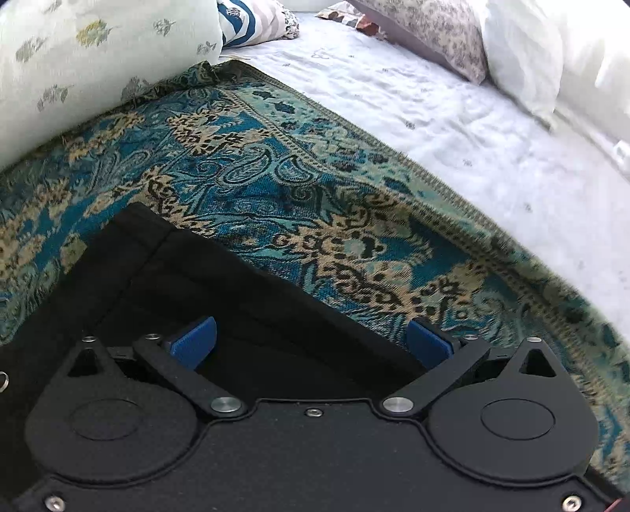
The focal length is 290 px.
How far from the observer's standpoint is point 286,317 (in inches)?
5.46

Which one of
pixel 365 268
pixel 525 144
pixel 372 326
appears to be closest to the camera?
pixel 372 326

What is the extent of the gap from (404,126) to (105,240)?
0.995 feet

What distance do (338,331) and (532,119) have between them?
59.0 cm

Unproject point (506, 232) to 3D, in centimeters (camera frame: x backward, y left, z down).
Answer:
(-20.9, -16.2, -1.3)

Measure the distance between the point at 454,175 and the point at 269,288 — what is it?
0.674 feet

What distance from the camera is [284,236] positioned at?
7.22 inches

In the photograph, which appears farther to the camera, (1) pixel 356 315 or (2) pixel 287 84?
(2) pixel 287 84

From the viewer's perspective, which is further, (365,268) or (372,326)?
(365,268)

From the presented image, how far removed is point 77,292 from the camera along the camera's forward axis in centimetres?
13.1

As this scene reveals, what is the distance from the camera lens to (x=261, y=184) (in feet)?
0.694

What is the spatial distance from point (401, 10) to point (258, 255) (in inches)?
27.24

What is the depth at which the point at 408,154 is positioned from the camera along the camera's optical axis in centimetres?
25.8

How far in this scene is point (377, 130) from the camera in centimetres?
28.3

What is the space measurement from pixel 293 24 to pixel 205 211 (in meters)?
0.621

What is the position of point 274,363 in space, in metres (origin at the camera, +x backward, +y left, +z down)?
(-0.126, 0.018, 0.053)

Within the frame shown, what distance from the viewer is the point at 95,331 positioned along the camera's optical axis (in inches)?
4.81

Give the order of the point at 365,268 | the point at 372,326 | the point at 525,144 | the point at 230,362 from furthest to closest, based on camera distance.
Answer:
the point at 525,144, the point at 365,268, the point at 372,326, the point at 230,362

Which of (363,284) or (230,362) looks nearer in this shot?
(230,362)

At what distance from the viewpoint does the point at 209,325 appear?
12.1 centimetres

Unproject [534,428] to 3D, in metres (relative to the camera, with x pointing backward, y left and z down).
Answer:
(-0.041, -0.048, 0.039)

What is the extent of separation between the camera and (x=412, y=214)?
0.184m

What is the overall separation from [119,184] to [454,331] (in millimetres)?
265
